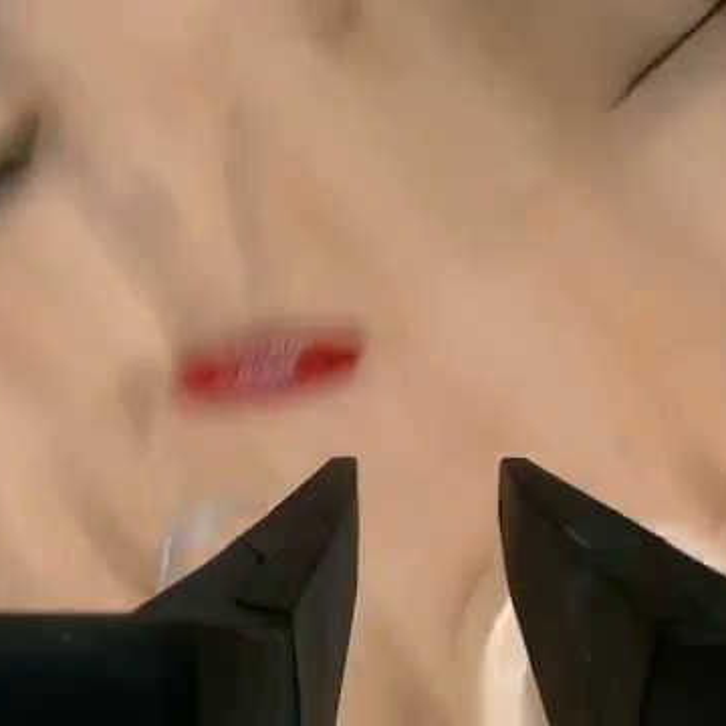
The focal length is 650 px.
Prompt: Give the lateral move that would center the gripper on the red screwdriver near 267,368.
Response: Left 50 mm

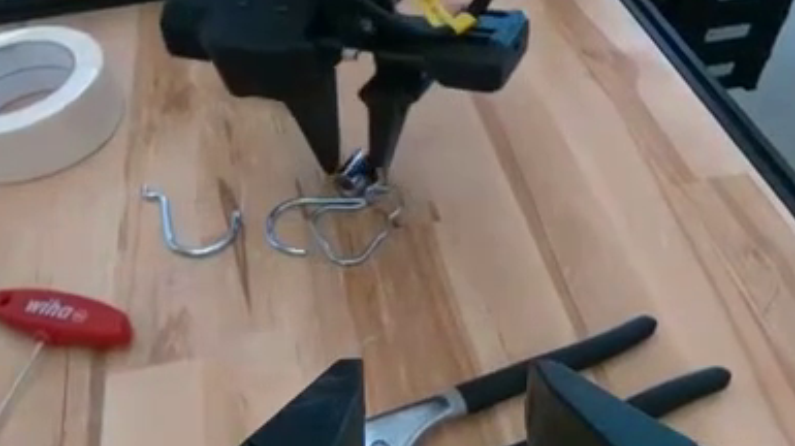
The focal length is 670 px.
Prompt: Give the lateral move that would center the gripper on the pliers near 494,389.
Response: Right 30 mm

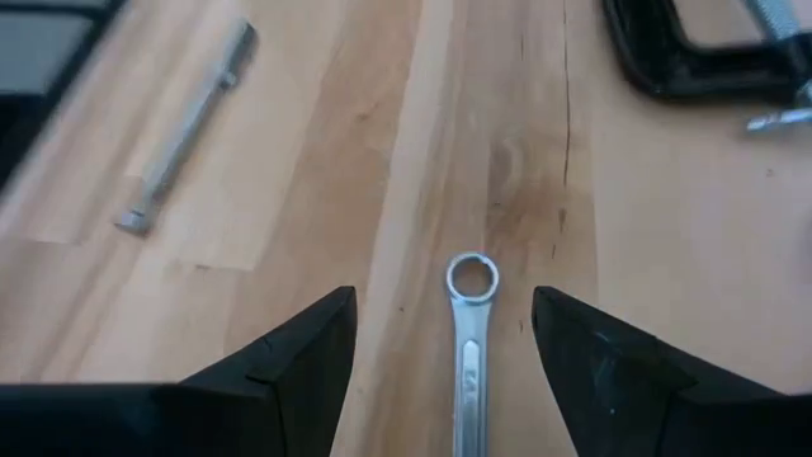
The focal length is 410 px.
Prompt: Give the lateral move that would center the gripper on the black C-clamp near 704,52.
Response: Right 120 mm

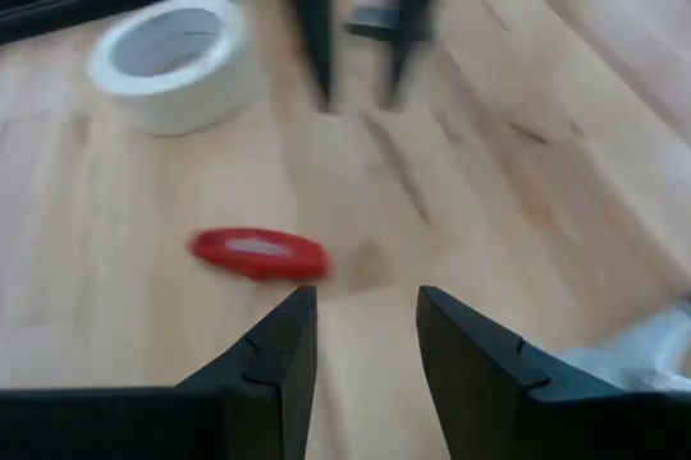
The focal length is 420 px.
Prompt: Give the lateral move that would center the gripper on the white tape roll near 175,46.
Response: Left 137 mm

